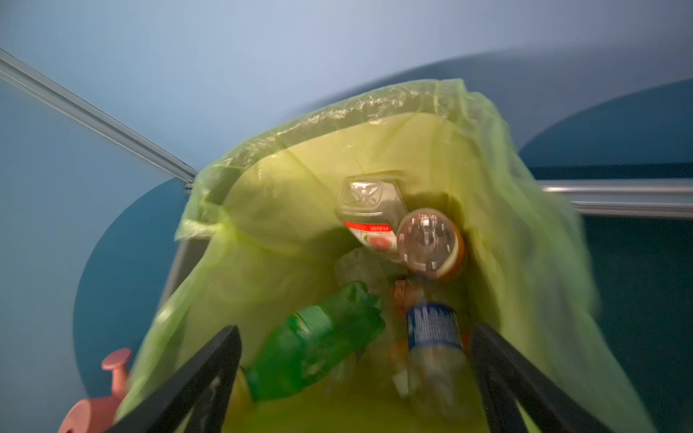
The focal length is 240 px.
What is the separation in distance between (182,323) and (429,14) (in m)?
0.307

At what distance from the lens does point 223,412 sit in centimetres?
8.8

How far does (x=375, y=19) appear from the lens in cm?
22.3

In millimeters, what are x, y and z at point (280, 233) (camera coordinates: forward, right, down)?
(282, -80, 36)

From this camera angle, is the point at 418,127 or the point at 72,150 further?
the point at 72,150

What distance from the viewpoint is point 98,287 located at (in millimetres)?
541

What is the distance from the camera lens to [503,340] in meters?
0.080

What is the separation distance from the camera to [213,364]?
7.9cm

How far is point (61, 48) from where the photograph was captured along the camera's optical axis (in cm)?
36.2

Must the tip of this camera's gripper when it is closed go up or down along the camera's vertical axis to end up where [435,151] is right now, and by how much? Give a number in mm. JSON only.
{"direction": "up", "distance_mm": 88}

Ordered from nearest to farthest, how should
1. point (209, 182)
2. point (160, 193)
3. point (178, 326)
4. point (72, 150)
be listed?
1. point (178, 326)
2. point (209, 182)
3. point (72, 150)
4. point (160, 193)

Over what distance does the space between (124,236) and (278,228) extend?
542mm

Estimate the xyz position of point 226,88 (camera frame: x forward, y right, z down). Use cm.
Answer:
(35.6, -17.9, -15.3)

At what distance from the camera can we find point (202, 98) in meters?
0.390

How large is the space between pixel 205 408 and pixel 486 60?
0.299 meters

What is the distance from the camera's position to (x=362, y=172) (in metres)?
0.248

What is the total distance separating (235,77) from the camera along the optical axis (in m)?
0.332

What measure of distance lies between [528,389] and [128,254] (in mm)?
776

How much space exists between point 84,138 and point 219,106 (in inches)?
14.39

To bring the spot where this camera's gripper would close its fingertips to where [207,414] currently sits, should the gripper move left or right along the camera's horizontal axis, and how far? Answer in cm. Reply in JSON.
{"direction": "left", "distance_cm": 4.5}

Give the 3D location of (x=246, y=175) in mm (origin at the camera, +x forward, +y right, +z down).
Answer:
(240, -101, -22)

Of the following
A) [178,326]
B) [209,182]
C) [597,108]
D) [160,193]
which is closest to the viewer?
[178,326]

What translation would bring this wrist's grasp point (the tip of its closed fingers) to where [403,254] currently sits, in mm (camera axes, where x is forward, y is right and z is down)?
(146, 55, 0)

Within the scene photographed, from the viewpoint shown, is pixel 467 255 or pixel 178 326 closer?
pixel 178 326

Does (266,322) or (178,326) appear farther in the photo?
(266,322)

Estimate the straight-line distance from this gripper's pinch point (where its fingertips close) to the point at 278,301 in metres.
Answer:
0.201

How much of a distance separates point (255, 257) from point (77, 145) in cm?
55.6
